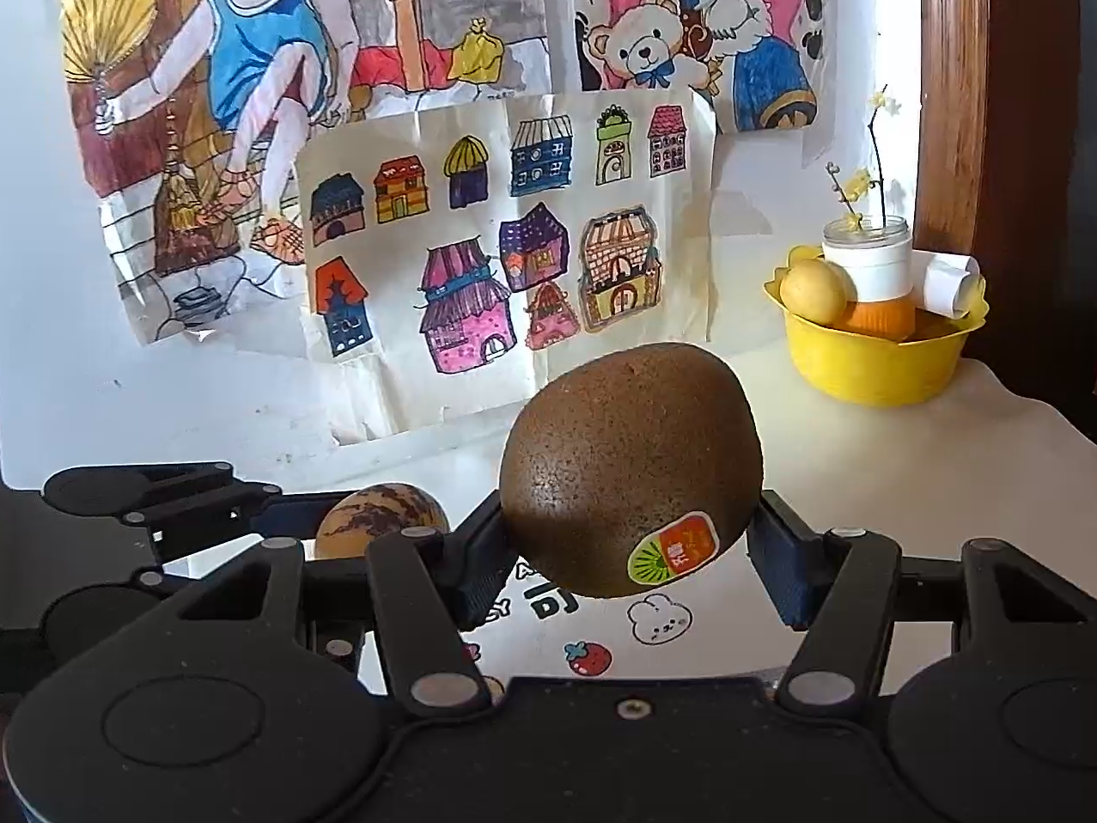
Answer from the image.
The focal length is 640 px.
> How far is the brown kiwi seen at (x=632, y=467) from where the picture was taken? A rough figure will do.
11 centimetres
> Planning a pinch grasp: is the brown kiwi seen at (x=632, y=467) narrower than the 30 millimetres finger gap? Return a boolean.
False
